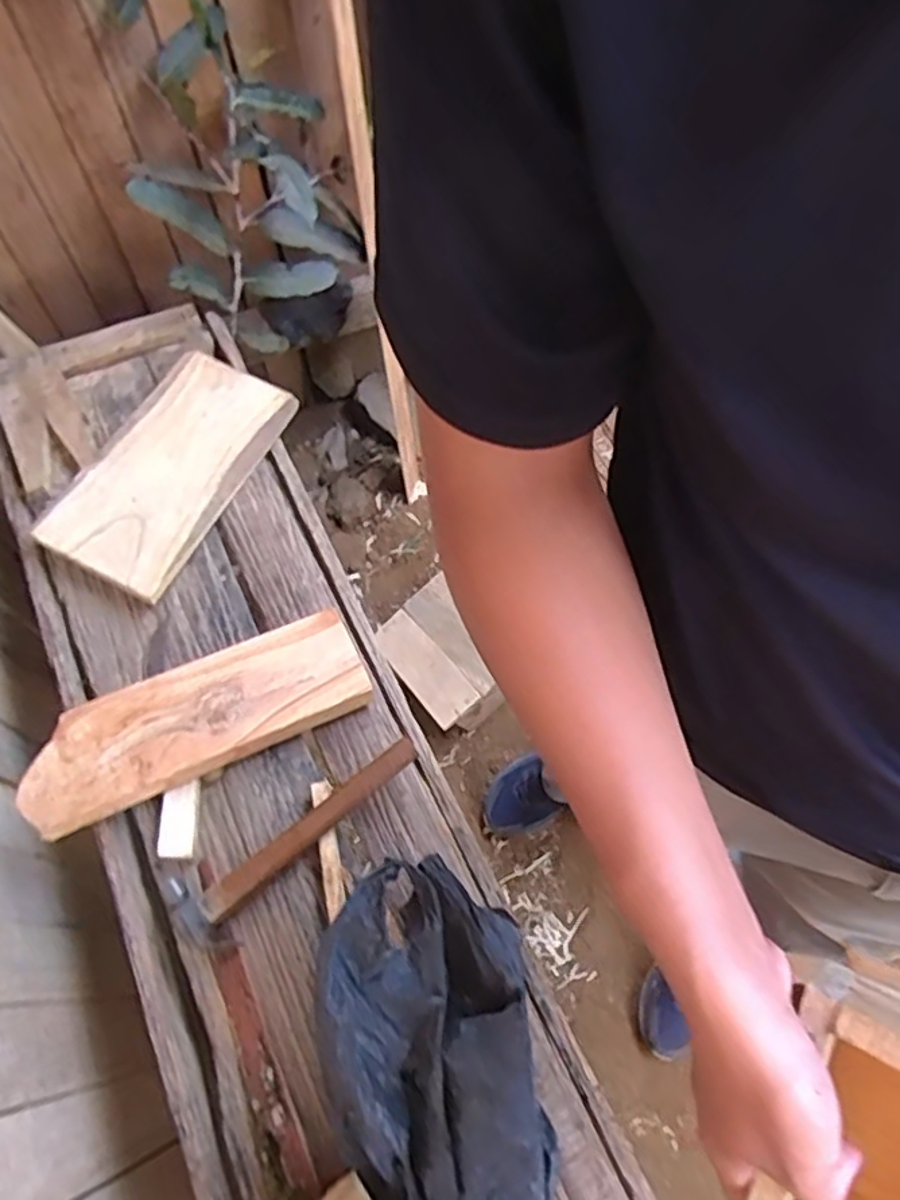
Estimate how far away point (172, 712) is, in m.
0.775
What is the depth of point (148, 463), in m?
0.925
